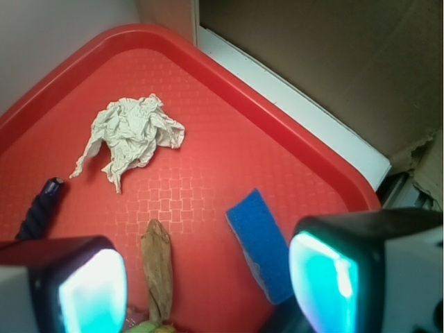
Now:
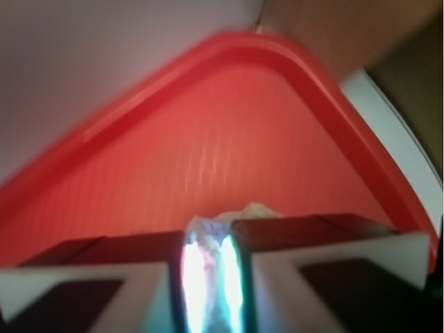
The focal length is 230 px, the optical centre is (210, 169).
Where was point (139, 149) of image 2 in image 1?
[54, 120]
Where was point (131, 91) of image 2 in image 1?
[44, 78]
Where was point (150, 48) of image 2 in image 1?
[51, 41]
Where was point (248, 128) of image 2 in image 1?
[138, 87]
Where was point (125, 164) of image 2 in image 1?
[43, 133]
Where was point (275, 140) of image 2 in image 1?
[161, 91]
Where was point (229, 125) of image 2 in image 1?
[124, 88]
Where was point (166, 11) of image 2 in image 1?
[55, 11]
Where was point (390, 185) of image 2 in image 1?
[253, 99]
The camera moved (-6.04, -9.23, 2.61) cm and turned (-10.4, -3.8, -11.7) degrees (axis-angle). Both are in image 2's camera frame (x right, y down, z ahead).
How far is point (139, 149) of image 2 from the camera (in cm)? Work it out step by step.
Same point in image 1: (54, 120)
Lens distortion: too large to triangulate
Estimated depth ≈ 16.8 cm
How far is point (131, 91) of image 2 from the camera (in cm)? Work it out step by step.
Same point in image 1: (44, 78)
Lens distortion: too large to triangulate
Estimated depth ≈ 16.1 cm
